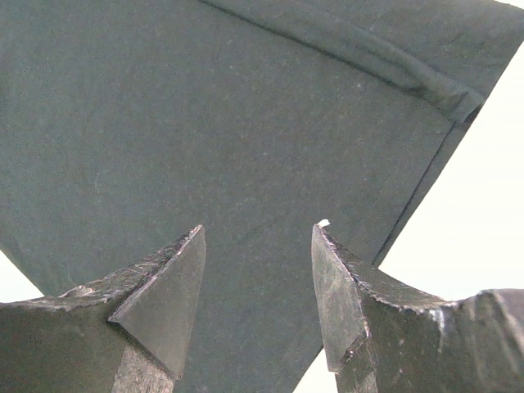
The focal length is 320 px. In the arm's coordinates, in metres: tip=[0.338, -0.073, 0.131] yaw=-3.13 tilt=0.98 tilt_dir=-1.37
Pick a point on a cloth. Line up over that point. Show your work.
Cloth: at (205, 123)
Spot straight below the gripper: (304, 228)
Error right in the picture ~ -0.090 m
Error up in the picture ~ 0.095 m
Picture right, in the arm's axes = (cos(yaw), sin(yaw)) = (cos(-3.13), sin(-3.13)) = (-1.000, -0.012)
Picture up, in the arm's axes = (-sin(yaw), cos(yaw)) = (0.012, -1.000)
Move = error right * picture right + error up * picture up = -0.090 * (-1.000, -0.012) + 0.095 * (0.012, -1.000) = (0.091, -0.094) m
New position = tip + move = (0.338, -0.073) + (0.091, -0.094) = (0.429, -0.167) m
Length of the move = sqrt(0.091**2 + (-0.094)**2) = 0.131 m
Lined up before the move (within 0.02 m)? 0.131 >= 0.02, so no
